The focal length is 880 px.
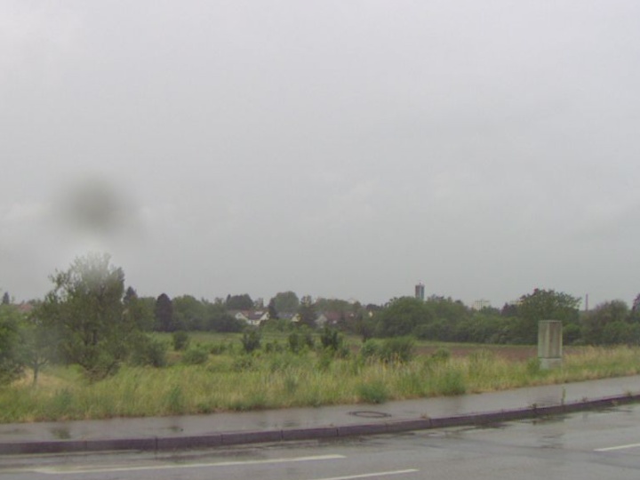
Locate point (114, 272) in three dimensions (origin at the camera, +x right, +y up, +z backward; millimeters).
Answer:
(-11067, -1611, -46826)

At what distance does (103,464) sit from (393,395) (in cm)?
854

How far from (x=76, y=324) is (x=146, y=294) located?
4.31m

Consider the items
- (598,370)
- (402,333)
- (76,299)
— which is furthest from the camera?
(402,333)

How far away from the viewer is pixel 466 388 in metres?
18.8

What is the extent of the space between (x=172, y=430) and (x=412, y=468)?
565 cm

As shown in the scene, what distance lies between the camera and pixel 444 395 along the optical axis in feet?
58.9

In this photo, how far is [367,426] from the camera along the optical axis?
13.9 m

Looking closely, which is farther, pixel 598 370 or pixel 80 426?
pixel 598 370

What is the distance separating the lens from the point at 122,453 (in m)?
10.9

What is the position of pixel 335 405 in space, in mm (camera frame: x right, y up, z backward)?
(244, -2794, -15668)

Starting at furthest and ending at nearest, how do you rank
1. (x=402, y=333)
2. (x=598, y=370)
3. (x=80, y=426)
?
(x=402, y=333), (x=598, y=370), (x=80, y=426)

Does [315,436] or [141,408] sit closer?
[315,436]

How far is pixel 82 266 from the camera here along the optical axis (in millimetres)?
47511

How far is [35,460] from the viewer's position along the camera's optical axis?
33.0 ft

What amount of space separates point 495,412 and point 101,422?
22.6 feet

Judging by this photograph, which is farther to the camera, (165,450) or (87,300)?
(87,300)

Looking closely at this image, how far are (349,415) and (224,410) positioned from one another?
2.03 metres

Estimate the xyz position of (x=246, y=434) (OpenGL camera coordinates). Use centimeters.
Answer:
(-104, -267, -1255)

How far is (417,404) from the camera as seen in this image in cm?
1643

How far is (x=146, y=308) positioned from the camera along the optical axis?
4865 centimetres

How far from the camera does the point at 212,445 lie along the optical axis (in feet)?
39.4

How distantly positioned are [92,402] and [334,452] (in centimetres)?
485
